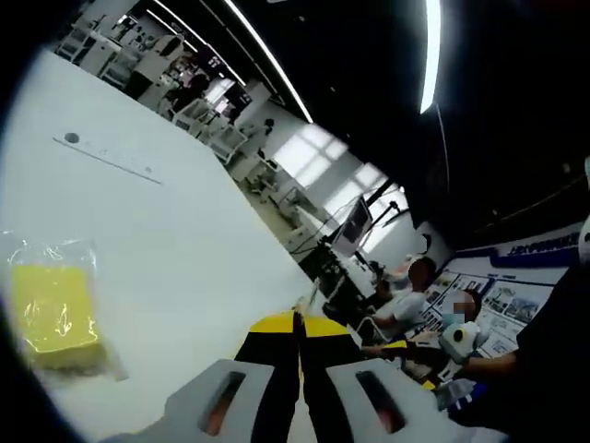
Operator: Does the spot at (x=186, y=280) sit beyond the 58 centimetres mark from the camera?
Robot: no
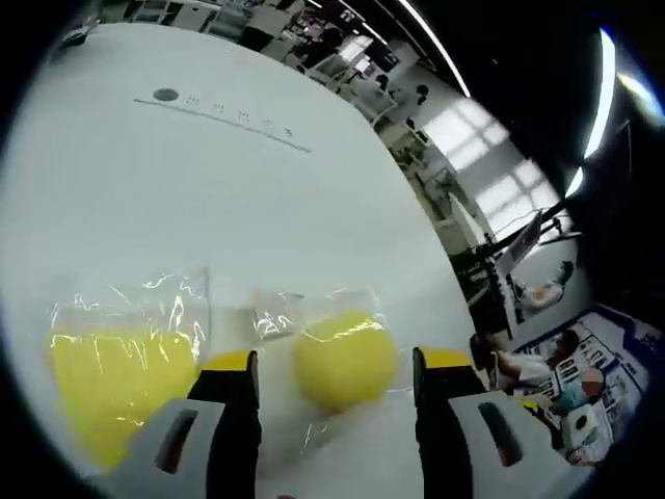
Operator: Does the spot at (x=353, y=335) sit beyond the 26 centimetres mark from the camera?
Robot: no
